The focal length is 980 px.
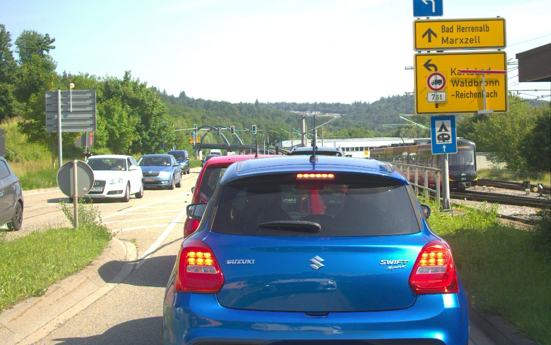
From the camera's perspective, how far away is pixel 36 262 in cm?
1136

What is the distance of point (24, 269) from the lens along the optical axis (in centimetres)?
1079

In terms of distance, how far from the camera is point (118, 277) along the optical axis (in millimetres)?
11737

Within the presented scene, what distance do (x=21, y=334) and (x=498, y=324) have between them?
3.93 m

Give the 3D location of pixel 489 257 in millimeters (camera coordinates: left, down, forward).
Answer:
(-2605, 1062, 11885)

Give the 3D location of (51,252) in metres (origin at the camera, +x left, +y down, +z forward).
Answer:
(2.73, 1.02, 12.08)

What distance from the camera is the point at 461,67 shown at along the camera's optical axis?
19137mm

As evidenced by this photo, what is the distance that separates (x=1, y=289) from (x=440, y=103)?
11873 millimetres

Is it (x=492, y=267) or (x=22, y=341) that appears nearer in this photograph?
(x=22, y=341)

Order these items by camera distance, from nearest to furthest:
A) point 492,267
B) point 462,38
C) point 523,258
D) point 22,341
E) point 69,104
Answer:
point 22,341 < point 492,267 < point 523,258 < point 462,38 < point 69,104

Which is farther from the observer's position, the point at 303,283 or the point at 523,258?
the point at 523,258

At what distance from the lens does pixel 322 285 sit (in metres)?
5.25

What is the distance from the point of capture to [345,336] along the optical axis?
5197 millimetres

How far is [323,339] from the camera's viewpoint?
5212mm

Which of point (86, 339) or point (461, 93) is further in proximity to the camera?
point (461, 93)

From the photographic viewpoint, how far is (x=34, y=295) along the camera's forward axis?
9.26 meters

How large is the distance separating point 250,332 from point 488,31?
590 inches

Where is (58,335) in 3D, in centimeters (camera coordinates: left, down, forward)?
(179, 138, 820)

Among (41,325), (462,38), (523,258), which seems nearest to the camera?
(41,325)

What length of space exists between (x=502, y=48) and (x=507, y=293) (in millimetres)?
10888

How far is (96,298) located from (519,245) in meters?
5.96

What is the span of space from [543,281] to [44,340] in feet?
17.1

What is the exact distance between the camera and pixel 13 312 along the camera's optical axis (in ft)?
27.7
